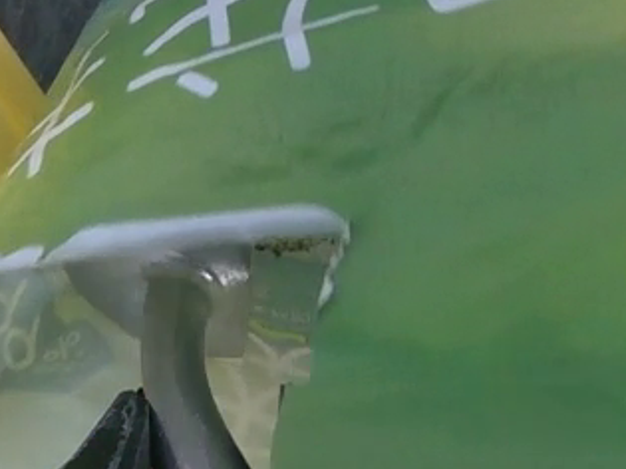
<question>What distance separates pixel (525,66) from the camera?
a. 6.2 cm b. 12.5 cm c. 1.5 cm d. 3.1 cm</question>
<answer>b. 12.5 cm</answer>
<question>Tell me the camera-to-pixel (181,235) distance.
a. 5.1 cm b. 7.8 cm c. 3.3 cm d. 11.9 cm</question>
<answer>d. 11.9 cm</answer>
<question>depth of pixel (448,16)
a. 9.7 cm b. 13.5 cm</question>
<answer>b. 13.5 cm</answer>
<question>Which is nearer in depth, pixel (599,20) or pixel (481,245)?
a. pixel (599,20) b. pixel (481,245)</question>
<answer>b. pixel (481,245)</answer>
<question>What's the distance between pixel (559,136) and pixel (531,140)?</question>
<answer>0.3 cm</answer>
